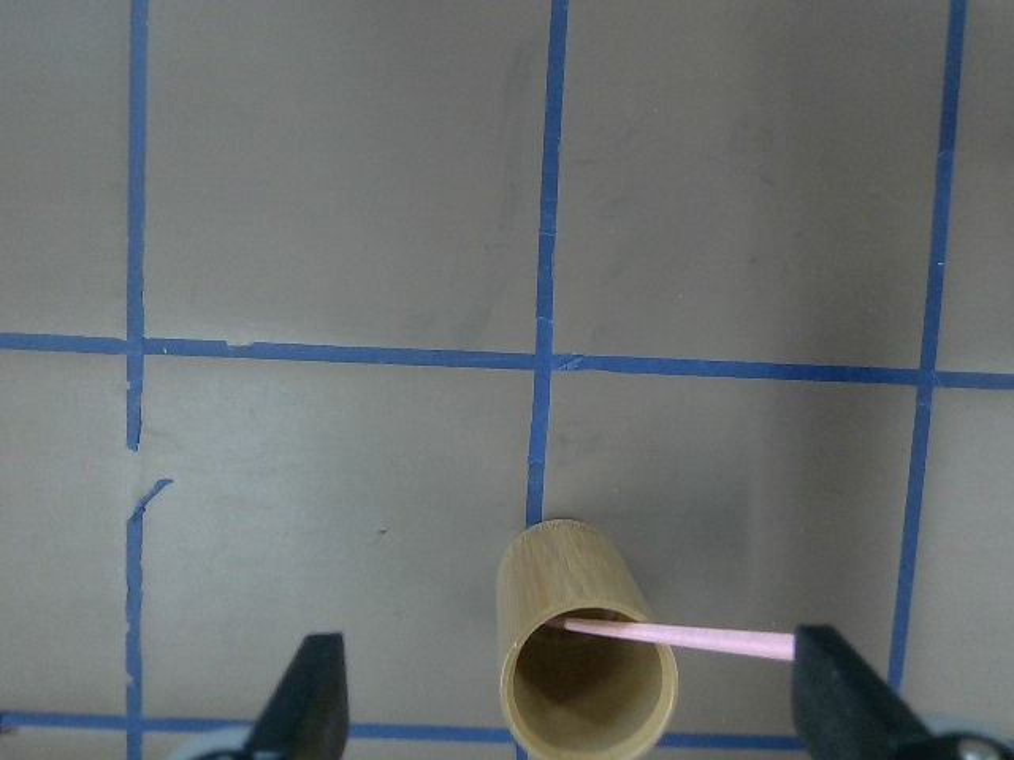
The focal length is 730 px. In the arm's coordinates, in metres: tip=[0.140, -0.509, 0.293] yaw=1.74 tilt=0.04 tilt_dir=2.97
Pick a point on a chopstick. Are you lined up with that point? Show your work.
Chopstick: pixel (762, 645)
Spot straight below the gripper: (525, 449)
Offset right in the picture ≈ 0.078 m
Offset up in the picture ≈ -0.042 m
Picture right, in the arm's axes = (cos(yaw), sin(yaw)) = (cos(1.74), sin(1.74)) = (-0.168, 0.986)
Picture up, in the arm's axes = (-sin(yaw), cos(yaw)) = (-0.986, -0.168)
Move = offset right · picture right + offset up · picture up = 0.078 · (-0.168, 0.986) + (-0.042) · (-0.986, -0.168) = (0.028, 0.084) m
Target = tip + move = (0.140, -0.509) + (0.028, 0.084) = (0.168, -0.425) m
Length of the move = √(0.028² + 0.084²) = 0.089 m
Lined up (within 0.02 m)? 0.089 ≥ 0.02, so no
